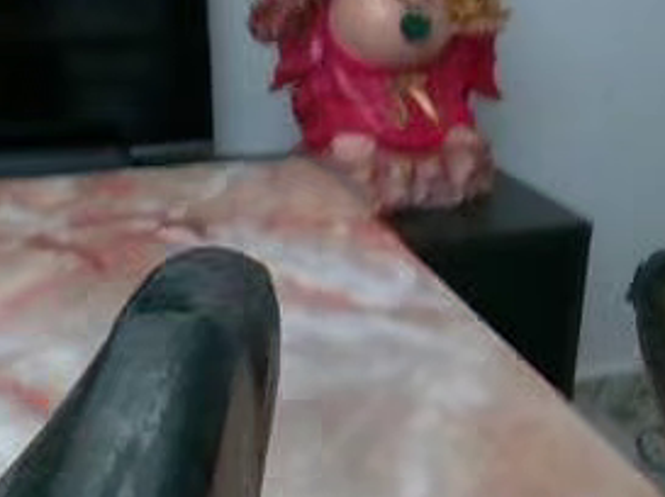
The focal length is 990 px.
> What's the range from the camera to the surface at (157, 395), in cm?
approximately 6.6 centimeters
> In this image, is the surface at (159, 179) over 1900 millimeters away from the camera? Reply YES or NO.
NO
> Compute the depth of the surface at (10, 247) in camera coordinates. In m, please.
approximately 0.665 meters
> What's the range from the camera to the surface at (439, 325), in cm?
approximately 54.6 centimeters
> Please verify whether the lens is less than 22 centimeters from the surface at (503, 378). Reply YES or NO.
NO
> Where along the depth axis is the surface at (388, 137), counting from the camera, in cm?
approximately 126.7 centimeters
